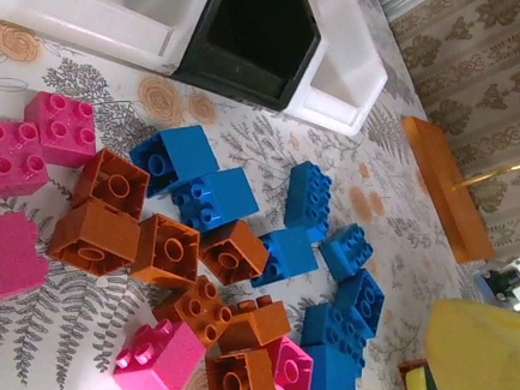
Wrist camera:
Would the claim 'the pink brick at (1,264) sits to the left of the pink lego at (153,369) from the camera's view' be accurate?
Yes
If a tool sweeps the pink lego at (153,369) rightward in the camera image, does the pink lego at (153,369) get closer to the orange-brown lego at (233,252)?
Yes
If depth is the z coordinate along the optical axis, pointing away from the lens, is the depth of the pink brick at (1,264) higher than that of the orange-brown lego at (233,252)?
No
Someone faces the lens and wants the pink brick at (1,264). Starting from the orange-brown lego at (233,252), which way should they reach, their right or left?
Right
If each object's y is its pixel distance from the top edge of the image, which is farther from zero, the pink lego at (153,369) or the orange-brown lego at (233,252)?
The pink lego
